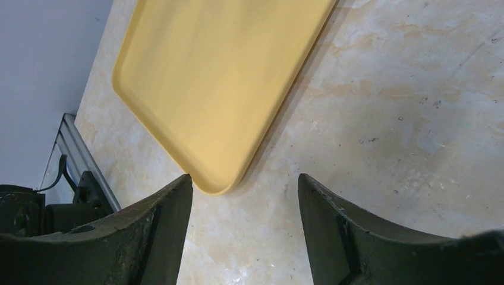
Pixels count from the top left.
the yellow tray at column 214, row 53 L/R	left
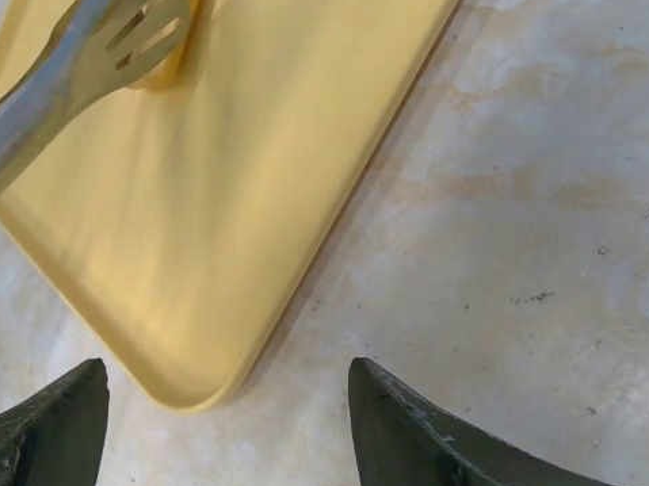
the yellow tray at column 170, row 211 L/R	left
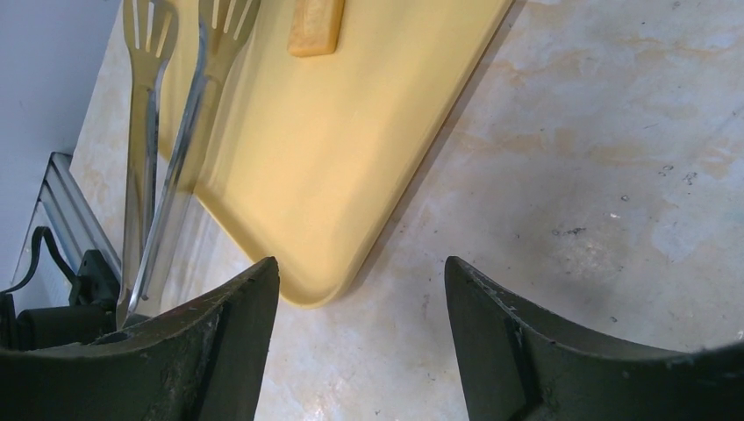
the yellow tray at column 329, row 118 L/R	left
